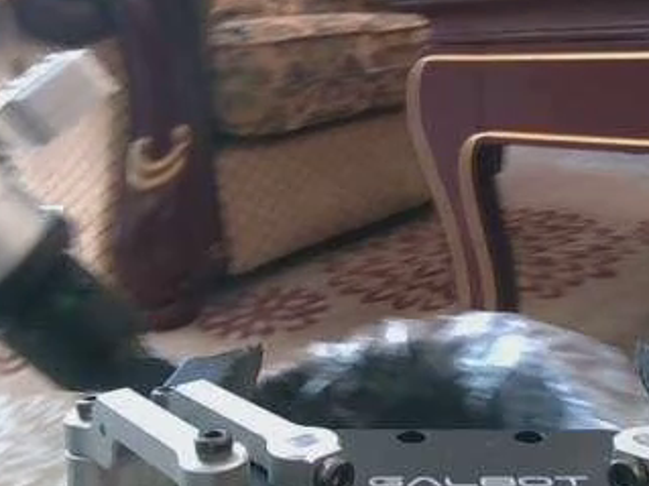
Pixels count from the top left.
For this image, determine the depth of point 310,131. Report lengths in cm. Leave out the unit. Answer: 144
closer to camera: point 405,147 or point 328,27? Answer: point 328,27
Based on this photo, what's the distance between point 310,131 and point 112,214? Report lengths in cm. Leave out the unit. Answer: 39
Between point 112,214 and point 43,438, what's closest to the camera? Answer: point 43,438
